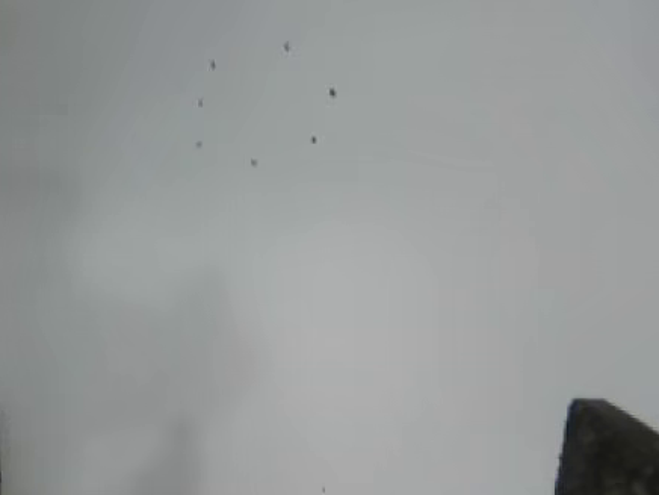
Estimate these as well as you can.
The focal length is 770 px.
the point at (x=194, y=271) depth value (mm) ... 348
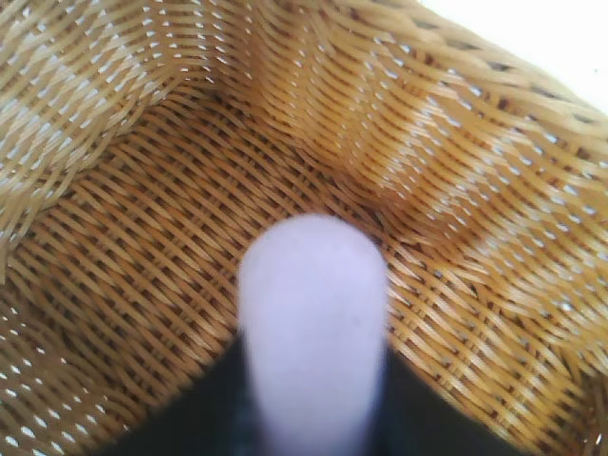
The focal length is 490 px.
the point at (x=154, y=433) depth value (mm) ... 68
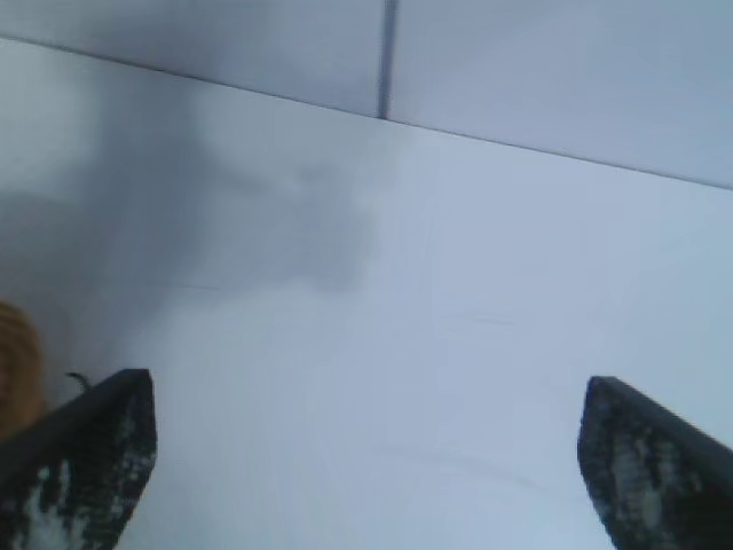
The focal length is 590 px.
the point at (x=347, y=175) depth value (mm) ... 332
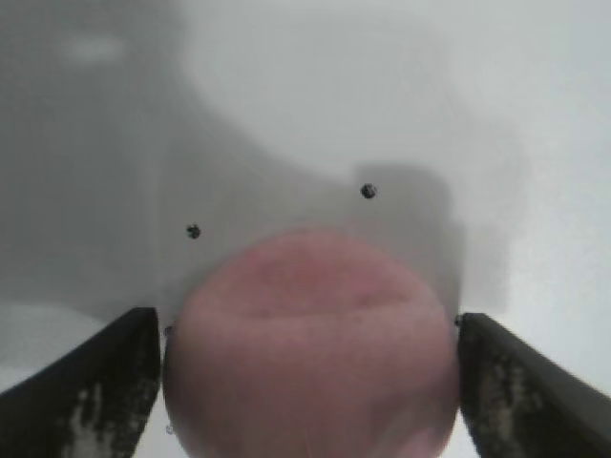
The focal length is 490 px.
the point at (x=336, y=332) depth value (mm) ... 109
